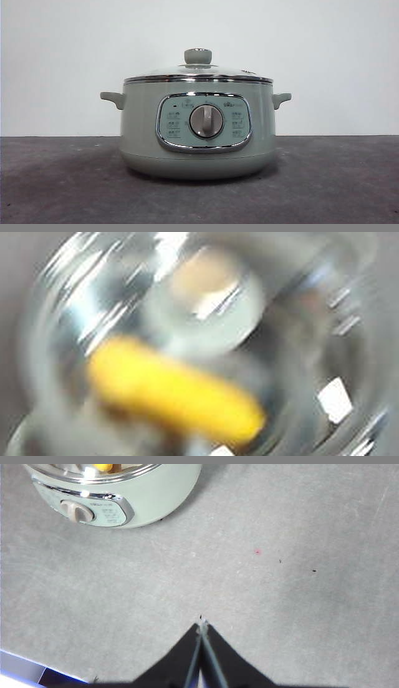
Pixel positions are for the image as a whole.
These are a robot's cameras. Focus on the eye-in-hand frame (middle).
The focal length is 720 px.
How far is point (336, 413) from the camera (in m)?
0.499
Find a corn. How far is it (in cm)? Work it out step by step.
Pixel: (174, 391)
Edge pixels: (88, 359), (257, 435)
Span in pixels = sqrt((257 - 88)^2 + (435 - 359)^2) = 185 px
Physical span ≈ 13.5 cm
Distance from the camera = focal length * physical span / span in pixels = 720 * 13.5 / 185 = 52.5 cm
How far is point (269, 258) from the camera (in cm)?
52.6
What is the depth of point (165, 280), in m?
0.447
